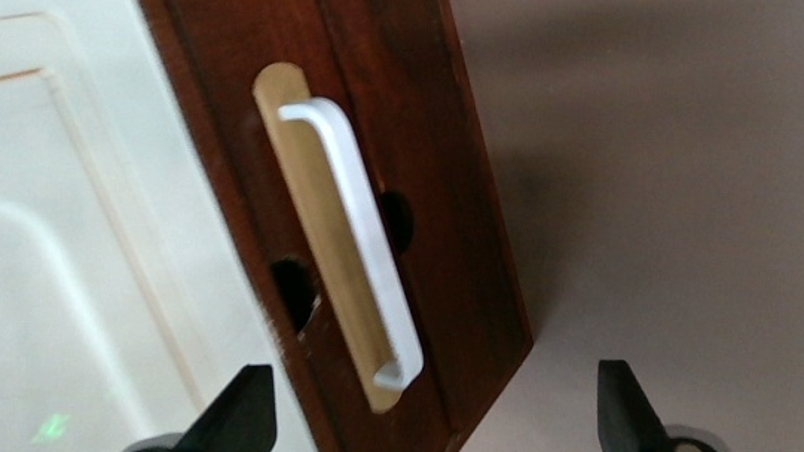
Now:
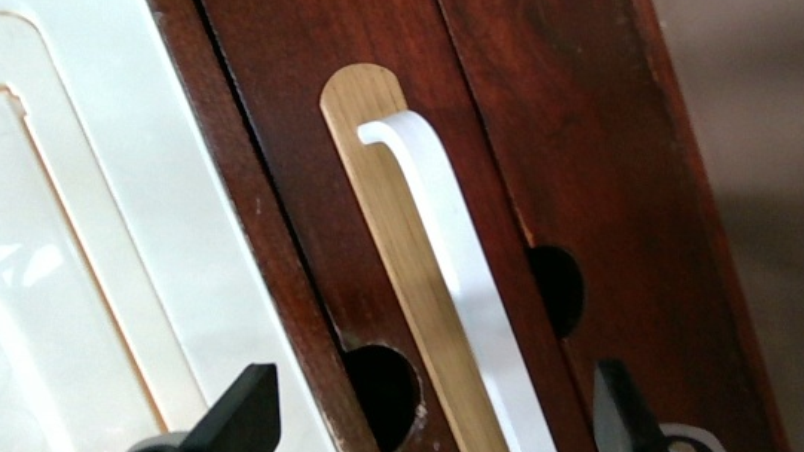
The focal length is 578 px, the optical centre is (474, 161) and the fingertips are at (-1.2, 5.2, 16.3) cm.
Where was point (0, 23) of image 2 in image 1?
[38, 21]
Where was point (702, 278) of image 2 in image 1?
[481, 214]
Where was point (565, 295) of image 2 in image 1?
[402, 225]
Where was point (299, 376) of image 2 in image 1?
[242, 279]
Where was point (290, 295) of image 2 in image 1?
[237, 224]
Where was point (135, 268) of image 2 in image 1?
[137, 206]
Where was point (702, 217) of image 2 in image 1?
[482, 173]
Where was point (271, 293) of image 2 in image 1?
[225, 222]
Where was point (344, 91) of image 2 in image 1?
[270, 82]
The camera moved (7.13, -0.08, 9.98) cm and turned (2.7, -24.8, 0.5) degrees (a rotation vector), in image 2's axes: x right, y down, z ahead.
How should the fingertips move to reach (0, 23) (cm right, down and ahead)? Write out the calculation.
In image 1: (38, 21)
Lens distortion: small
Corrected for the turn = (38, 21) rotated by (-2.7, 24.8, -0.5) degrees = (350, 75)
Parallax in x = 350 - 0 = 350 px
Pixels from centre = 350 - 474 = -124 px
Depth = (focal length * move right - pixels from centre * move ahead) / parallax = (578 * 7.13 - (-124) * 9.98) / 350 = (4121.14 - (-1237.52)) / 350 = 5358.66 / 350 = 15.3 cm
Right of the camera = (x - centre x) * depth / focal length = (0 - 474) * 15.3 / 578 = -12.5 cm
Down from the camera = (y - centre y) * depth / focal length = (23 - 161) * 15.3 / 578 = -3.7 cm
Offset = (right, down, depth) - fingertips = (-12.5, -3.7, 15.3) - (-1.2, 5.2, 16.3) = (-11.3, -8.9, -1.0) cm
Between the fingers? no
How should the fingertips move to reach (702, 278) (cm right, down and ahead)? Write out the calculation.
In image 1: (481, 214)
Lens distortion: small
Corrected for the turn = (481, 214) rotated by (-2.7, 24.8, -0.5) degrees = (751, 248)
Parallax in x = 751 - 702 = 49 px
Pixels from centre = 751 - 474 = 277 px
Depth = (focal length * move right - pixels from centre * move ahead) / parallax = (578 * 7.13 - 277 * 9.98) / 49 = (4121.14 - 2764.46) / 49 = 1356.68 / 49 = 27.7 cm
Right of the camera = (x - centre x) * depth / focal length = (702 - 474) * 27.7 / 578 = 10.9 cm
Down from the camera = (y - centre y) * depth / focal length = (278 - 161) * 27.7 / 578 = 5.6 cm
Offset = (right, down, depth) - fingertips = (10.9, 5.6, 27.7) - (-1.2, 5.2, 16.3) = (12.1, 0.4, 11.4) cm
Between the fingers? no
